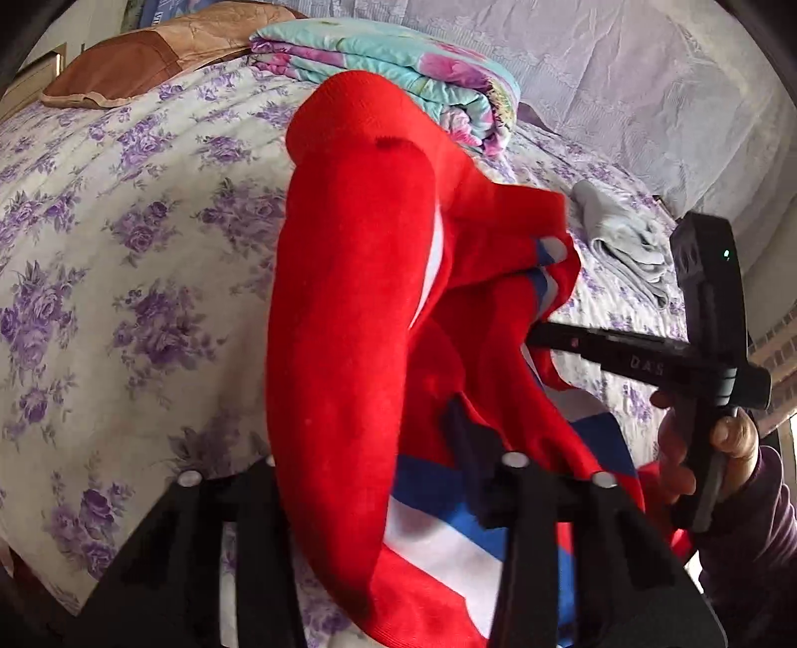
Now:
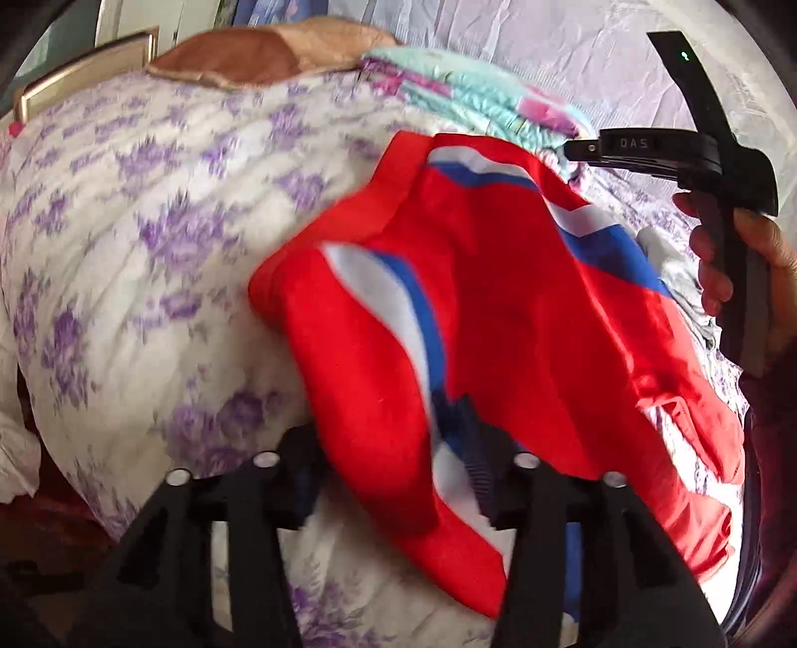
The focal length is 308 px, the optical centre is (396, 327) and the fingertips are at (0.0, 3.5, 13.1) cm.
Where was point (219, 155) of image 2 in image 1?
[63, 204]
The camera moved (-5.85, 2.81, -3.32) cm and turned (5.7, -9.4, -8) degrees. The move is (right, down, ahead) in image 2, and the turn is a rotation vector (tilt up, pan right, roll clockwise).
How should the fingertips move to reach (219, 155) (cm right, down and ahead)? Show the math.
In image 1: (63, 204)
Lens distortion: too large to triangulate
Depth: about 17.5 cm
Right of the camera: about -13.2 cm
Down from the camera: about -12.8 cm
Offset = (right, down, depth) - fingertips = (-13.2, -12.8, 17.5) - (0.0, 3.5, 13.1) = (-13.2, -16.3, 4.4) cm
Is that point where the fingertips would close? no
